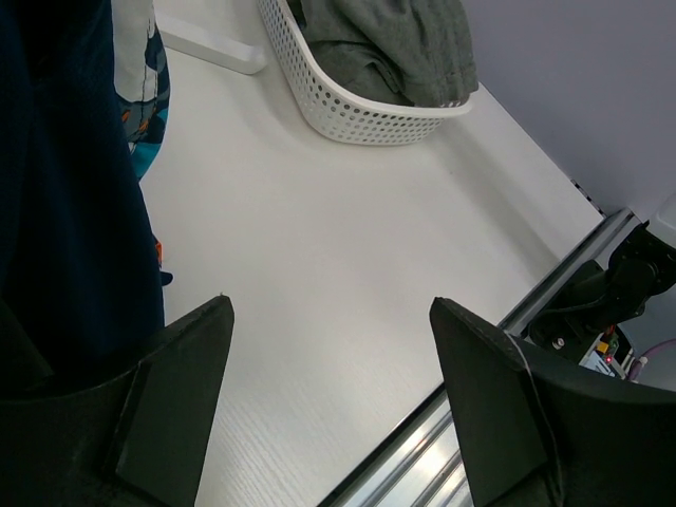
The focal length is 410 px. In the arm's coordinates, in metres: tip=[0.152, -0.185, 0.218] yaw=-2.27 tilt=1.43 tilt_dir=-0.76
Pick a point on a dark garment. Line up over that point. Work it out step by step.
Dark garment: at (395, 52)
Where the gripper would land: (232, 415)
Error right in the picture ≈ 0.098 m
Error up in the picture ≈ 0.349 m
Picture right, in the arm's axes = (cos(yaw), sin(yaw)) = (cos(-2.27), sin(-2.27)) = (-0.644, -0.765)
Picture up, in the arm's axes = (-sin(yaw), cos(yaw)) = (0.765, -0.644)
Move = error right × picture right + error up × picture up = 0.098 × (-0.644, -0.765) + 0.349 × (0.765, -0.644) = (0.204, -0.300) m
Target = tip + move = (0.152, -0.185) + (0.204, -0.300) = (0.356, -0.485) m
Length of the move = √(0.204² + (-0.300)²) = 0.363 m
Already lined up (within 0.02 m)? 0.363 ≥ 0.02, so no
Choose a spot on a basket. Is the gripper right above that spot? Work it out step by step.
Basket: at (349, 118)
Where the gripper would land: (232, 415)
Error right in the picture ≈ 0.073 m
Error up in the picture ≈ 0.305 m
Picture right, in the arm's axes = (cos(yaw), sin(yaw)) = (cos(-2.27), sin(-2.27)) = (-0.644, -0.765)
Picture up, in the arm's axes = (-sin(yaw), cos(yaw)) = (0.765, -0.644)
Move = error right × picture right + error up × picture up = 0.073 × (-0.644, -0.765) + 0.305 × (0.765, -0.644) = (0.186, -0.252) m
Target = tip + move = (0.152, -0.185) + (0.186, -0.252) = (0.338, -0.437) m
Length of the move = √(0.186² + (-0.252)²) = 0.313 m
Lined up (within 0.02 m)? 0.313 ≥ 0.02, so no
